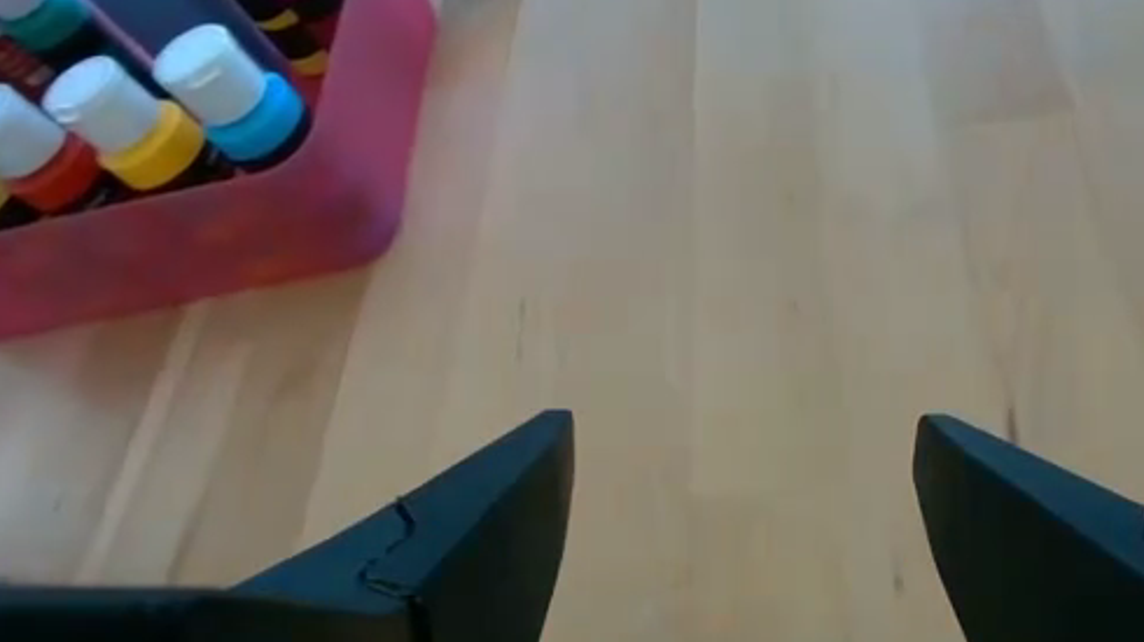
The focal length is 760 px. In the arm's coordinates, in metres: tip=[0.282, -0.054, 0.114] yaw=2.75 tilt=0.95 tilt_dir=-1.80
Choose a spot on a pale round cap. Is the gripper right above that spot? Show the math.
Pale round cap: at (101, 106)
Where the gripper would land: (807, 619)
Error right in the picture: about -0.217 m
Error up in the picture: about 0.156 m
Picture right, in the arm's axes = (cos(yaw), sin(yaw)) = (cos(2.75), sin(2.75)) = (-0.924, 0.382)
Picture up, in the arm's axes = (-sin(yaw), cos(yaw)) = (-0.382, -0.924)
Move = error right * picture right + error up * picture up = -0.217 * (-0.924, 0.382) + 0.156 * (-0.382, -0.924) = (0.141, -0.227) m
Goal = tip + move = (0.282, -0.054) + (0.141, -0.227) = (0.423, -0.281) m
Distance to move = sqrt(0.141^2 + (-0.227)^2) = 0.267 m
Lined up (within 0.02 m)? 0.267 >= 0.02, so no
